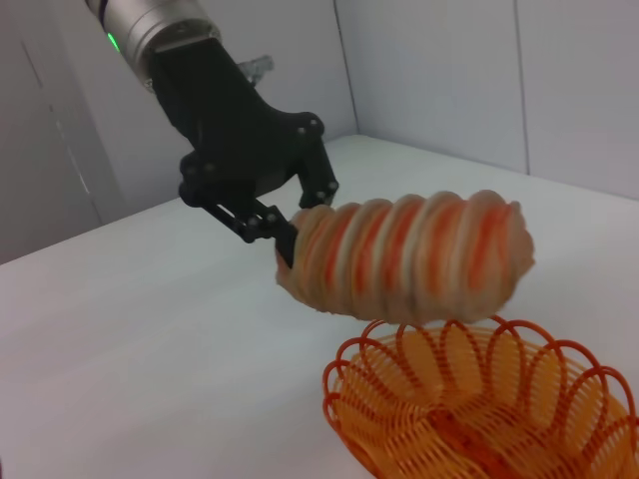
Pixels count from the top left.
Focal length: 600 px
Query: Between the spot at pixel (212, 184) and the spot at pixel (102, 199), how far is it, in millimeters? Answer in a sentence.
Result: The actual distance between the spot at pixel (102, 199) and the spot at pixel (212, 184) is close to 694 mm.
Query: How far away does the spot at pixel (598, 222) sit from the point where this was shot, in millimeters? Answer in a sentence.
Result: From where the picture was taken, the spot at pixel (598, 222) is about 555 mm away.
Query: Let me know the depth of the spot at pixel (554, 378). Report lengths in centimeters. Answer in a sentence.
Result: The spot at pixel (554, 378) is at a depth of 35.5 cm.
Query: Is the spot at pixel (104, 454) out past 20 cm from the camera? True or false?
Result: true
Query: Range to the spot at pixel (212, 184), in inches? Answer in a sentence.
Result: The z-distance from the camera to the spot at pixel (212, 184) is 13.4 in.
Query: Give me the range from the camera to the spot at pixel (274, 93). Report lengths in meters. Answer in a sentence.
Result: From the lens, the spot at pixel (274, 93) is about 0.971 m away.
